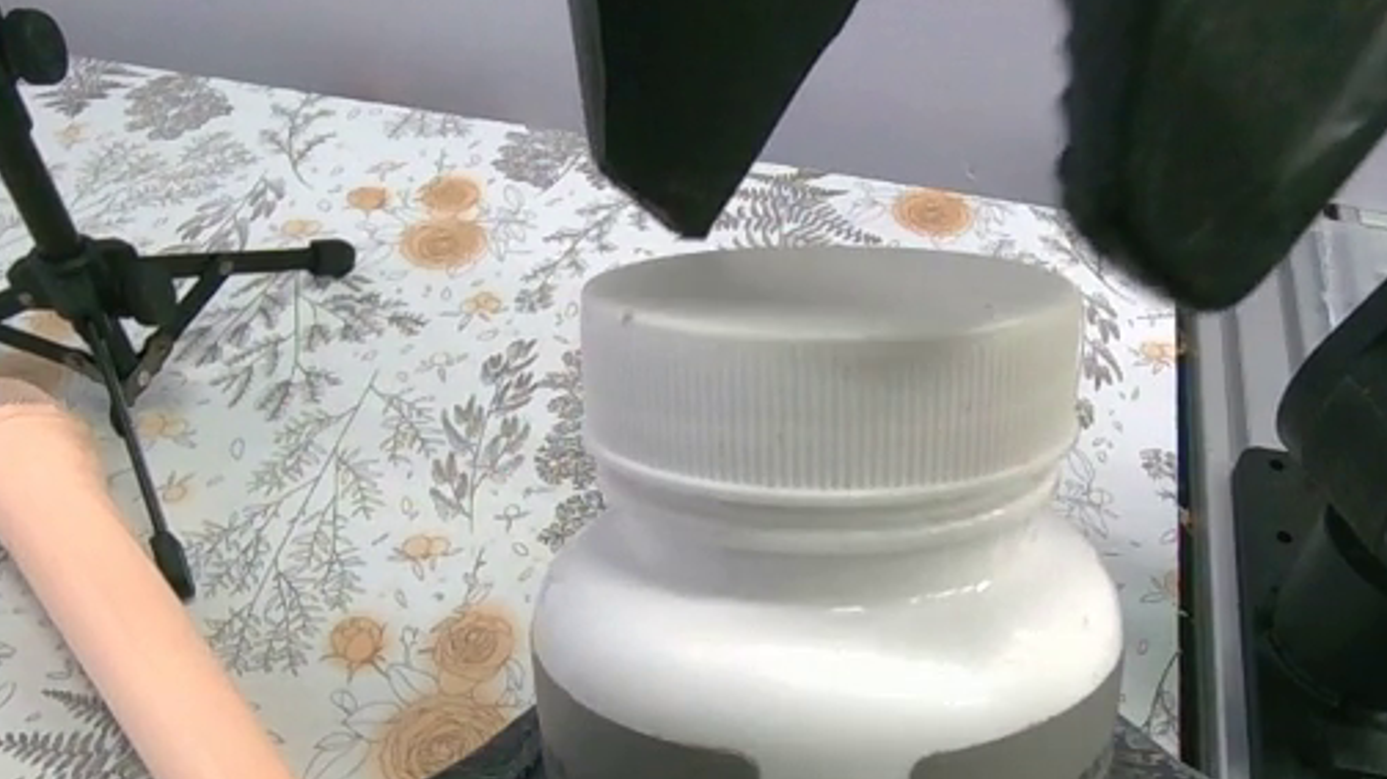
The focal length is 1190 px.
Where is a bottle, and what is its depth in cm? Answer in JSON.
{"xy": [826, 620], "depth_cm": 8.2}
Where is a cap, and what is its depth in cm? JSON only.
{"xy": [802, 372], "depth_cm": 7.6}
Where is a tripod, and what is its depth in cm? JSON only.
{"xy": [81, 276], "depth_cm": 41.5}
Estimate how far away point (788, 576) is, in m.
0.08
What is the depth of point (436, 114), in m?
0.63
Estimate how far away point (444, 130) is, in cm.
62.0
